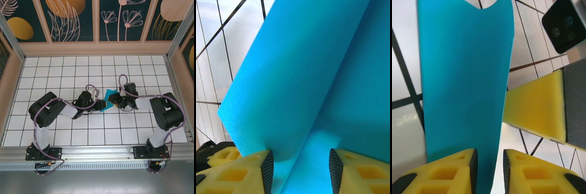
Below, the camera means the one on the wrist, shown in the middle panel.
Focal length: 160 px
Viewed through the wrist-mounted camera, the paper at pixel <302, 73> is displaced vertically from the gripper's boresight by 5 centimeters up.
